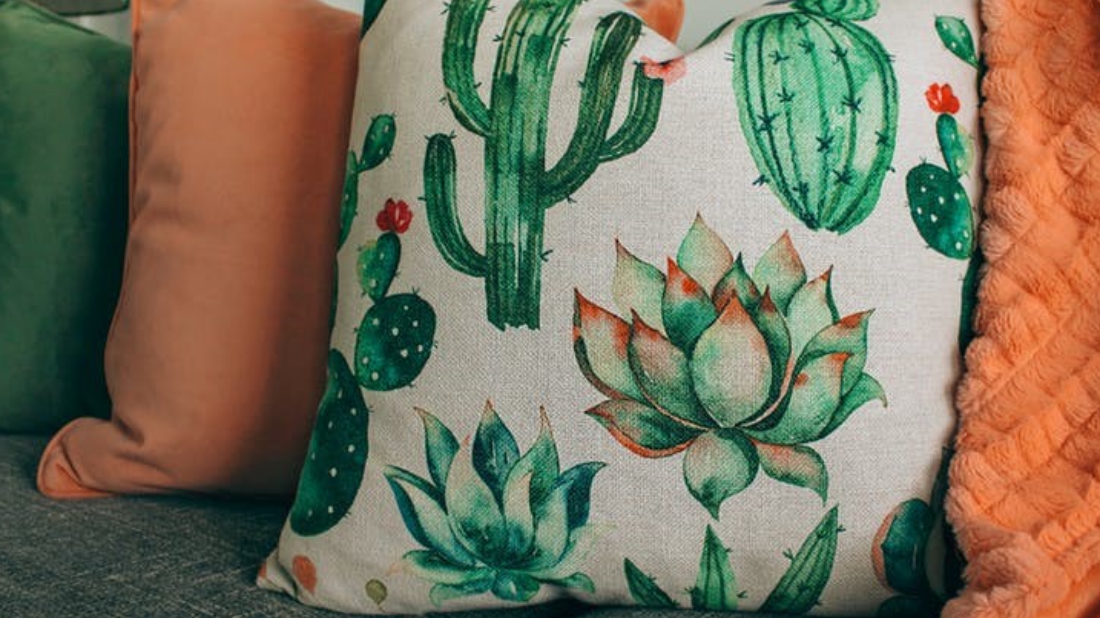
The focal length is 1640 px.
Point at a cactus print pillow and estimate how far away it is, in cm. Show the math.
Pixel: (640, 292)
Opposite edges: (266, 586), (978, 28)
Apparent size = √((978 − 266)² + (586 − 28)²) = 905 px
Actual size ≈ 52.7 cm
Depth = focal length × actual size ÷ apparent size = 1640 × 52.7 ÷ 905 = 95.5 cm
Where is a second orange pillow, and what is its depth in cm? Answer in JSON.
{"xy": [226, 236], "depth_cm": 114.5}
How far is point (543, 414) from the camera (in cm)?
94.9
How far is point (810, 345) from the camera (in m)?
0.937
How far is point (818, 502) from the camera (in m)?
0.937
